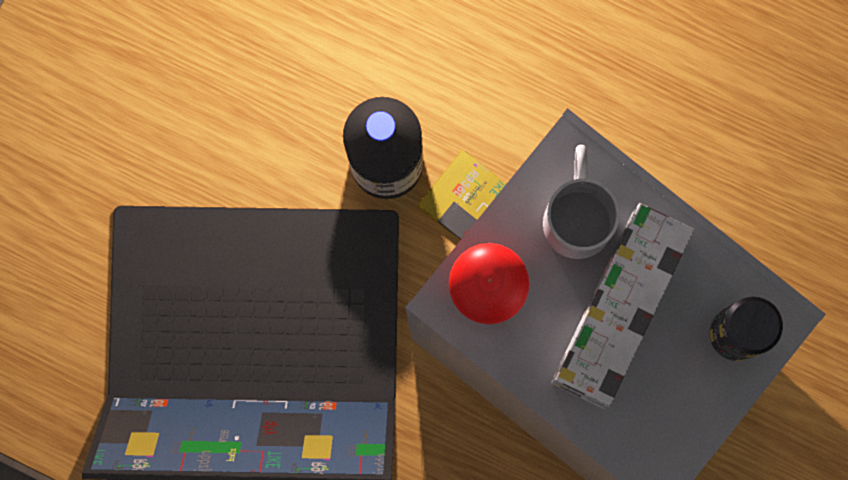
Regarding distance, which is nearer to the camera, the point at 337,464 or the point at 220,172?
the point at 337,464

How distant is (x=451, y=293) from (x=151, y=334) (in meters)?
0.681

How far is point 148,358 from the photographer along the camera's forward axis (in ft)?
9.383

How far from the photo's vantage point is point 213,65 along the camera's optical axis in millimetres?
2907

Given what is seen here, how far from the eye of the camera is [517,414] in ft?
8.610

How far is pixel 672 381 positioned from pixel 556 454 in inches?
20.34

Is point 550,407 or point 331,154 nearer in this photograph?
point 550,407

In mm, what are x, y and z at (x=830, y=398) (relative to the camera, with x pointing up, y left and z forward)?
(-189, -484, 2863)

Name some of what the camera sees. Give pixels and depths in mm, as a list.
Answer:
- bottle (384, 147): 2615 mm
- box (461, 194): 2861 mm

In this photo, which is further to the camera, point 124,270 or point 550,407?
point 124,270

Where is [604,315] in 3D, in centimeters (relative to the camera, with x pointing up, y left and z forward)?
(-7.0, -16.7, 223.1)

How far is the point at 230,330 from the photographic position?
286.2 centimetres

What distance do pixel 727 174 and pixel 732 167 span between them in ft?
0.034

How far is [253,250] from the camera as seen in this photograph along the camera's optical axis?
2872 mm

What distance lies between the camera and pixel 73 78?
2.906 meters

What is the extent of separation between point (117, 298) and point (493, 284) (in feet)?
2.458

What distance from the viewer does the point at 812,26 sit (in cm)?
290.6

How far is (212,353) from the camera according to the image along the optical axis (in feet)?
9.383
